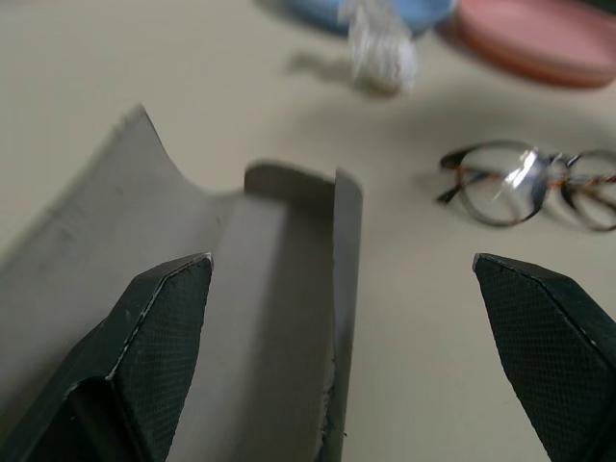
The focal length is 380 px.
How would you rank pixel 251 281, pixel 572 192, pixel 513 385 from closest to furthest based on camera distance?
pixel 513 385, pixel 251 281, pixel 572 192

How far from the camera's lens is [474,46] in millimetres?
390

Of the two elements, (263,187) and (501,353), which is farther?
(263,187)

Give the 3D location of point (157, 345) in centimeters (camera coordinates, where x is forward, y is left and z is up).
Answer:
(6.8, 2.7, -2.0)

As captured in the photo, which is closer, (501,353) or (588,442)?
(588,442)

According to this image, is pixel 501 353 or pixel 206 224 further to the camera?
pixel 206 224

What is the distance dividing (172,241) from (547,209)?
0.225 m

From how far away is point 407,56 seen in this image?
0.982ft

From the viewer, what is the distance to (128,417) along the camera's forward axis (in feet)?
0.193

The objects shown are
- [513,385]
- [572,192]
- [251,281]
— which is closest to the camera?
[513,385]

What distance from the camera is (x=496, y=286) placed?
9.3 centimetres

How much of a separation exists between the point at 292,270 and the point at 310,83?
194mm

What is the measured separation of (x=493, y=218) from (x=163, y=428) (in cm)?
21.4

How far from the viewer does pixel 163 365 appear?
0.070 meters

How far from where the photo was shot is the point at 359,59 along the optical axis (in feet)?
0.966

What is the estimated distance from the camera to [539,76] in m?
0.370

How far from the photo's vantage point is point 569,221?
0.235 meters

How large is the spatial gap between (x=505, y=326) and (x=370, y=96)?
25.4 cm

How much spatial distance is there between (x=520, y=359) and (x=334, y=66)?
0.305 m

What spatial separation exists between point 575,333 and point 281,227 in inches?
5.59

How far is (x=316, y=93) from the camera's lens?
0.973ft

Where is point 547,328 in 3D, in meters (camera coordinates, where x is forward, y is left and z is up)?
(0.071, -0.045, -0.018)

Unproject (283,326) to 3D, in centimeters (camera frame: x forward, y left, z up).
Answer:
(15.0, 1.0, -3.7)
